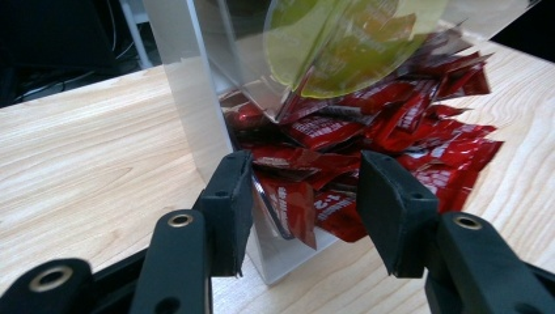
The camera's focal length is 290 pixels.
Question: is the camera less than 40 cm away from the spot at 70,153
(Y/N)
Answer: Y

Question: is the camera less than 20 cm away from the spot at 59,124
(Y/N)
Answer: N

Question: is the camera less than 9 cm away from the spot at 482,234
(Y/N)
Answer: Y

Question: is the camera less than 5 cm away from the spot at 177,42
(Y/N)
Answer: N

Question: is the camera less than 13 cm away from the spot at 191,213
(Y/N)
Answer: Y

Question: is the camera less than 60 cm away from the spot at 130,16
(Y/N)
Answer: N

